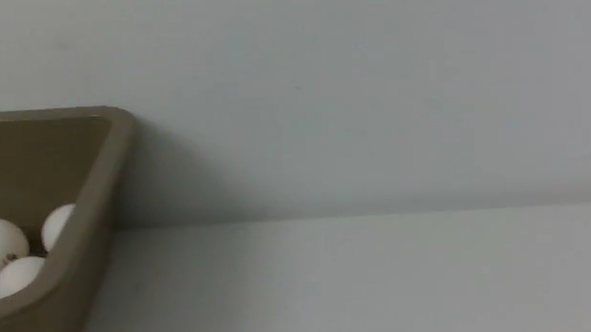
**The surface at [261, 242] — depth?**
579 millimetres

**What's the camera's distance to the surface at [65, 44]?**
562 millimetres

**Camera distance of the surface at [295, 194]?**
608 millimetres

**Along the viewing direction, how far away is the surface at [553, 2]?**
527 millimetres

